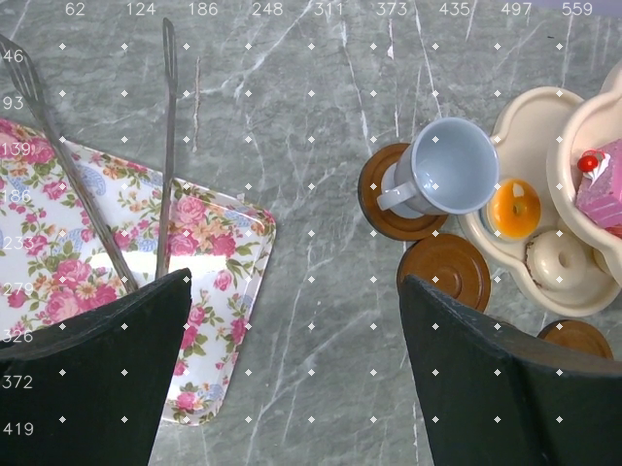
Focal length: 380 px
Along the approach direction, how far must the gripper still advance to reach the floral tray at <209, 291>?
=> Ignoring sideways offset, the floral tray at <209, 291> is ahead of the fingertips along the approach axis by 111 millimetres.
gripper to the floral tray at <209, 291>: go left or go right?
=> From the hand's current position, the floral tray at <209, 291> is to the left.
